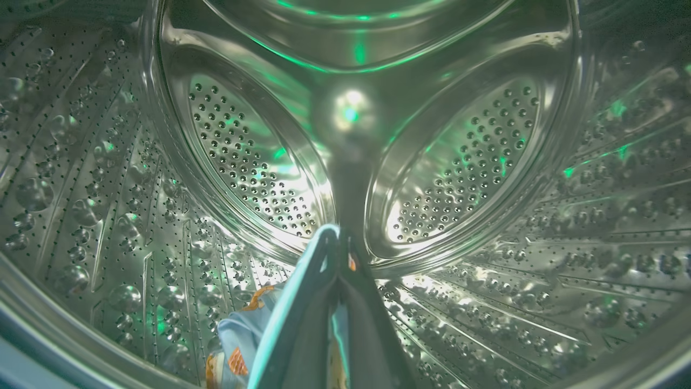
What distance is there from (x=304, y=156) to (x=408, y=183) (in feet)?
0.472

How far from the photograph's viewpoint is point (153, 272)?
0.256m

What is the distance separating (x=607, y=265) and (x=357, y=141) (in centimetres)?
26.4

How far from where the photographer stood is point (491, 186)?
12.95 inches

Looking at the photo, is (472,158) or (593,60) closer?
(593,60)

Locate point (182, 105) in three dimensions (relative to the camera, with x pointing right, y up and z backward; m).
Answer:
(-0.193, 0.103, -0.317)

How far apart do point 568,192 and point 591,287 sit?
0.315 ft

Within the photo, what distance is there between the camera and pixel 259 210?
0.385m

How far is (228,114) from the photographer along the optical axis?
0.335 m

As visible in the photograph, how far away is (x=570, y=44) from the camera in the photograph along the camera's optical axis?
23.9cm

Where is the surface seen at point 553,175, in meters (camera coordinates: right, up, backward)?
(0.231, 0.015, -0.279)

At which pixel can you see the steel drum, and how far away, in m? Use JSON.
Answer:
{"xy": [486, 162], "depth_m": 0.322}

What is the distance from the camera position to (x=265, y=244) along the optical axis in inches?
15.34

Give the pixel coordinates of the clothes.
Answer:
[243, 335]

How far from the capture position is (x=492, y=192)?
331 mm

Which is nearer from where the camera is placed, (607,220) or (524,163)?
(607,220)

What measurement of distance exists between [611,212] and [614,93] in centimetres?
10.9

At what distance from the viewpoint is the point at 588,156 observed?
0.811ft

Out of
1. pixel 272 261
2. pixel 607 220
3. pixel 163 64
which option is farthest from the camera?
pixel 272 261
